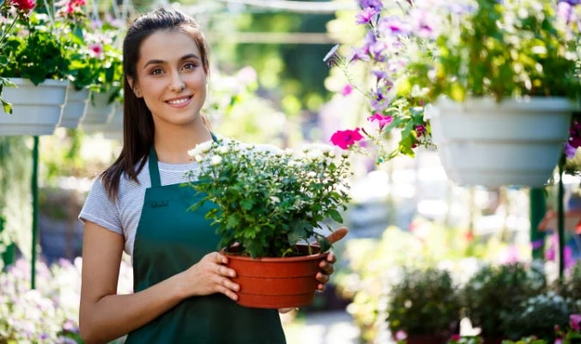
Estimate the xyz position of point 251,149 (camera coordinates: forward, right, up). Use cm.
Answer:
(186, -8, 5)

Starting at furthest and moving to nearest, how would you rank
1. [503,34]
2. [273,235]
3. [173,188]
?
1. [173,188]
2. [273,235]
3. [503,34]

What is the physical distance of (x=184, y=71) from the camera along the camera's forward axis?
2.17 metres

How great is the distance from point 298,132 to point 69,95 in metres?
9.71

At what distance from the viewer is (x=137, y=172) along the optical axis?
2.29 meters

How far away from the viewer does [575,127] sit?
5.34 feet

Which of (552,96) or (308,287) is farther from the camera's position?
(308,287)

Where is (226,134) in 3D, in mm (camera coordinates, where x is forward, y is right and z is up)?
(8414, -624, 365)

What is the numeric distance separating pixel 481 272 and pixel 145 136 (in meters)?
2.31

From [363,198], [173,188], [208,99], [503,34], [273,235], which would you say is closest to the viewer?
[503,34]

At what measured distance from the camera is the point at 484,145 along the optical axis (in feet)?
4.32

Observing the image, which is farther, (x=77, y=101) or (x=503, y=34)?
(x=77, y=101)

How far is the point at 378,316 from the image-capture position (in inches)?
174

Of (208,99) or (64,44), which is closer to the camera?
(64,44)

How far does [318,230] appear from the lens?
218cm

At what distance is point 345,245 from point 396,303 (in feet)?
14.6

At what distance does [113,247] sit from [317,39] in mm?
5524

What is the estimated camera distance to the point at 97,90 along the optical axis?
8.61 ft

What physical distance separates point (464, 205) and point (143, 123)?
549 centimetres

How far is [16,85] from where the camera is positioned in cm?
207

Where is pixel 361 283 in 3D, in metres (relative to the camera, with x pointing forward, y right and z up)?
(5.78, 0.48, -0.75)

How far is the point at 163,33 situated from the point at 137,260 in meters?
0.58

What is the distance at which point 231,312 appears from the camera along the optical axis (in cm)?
218
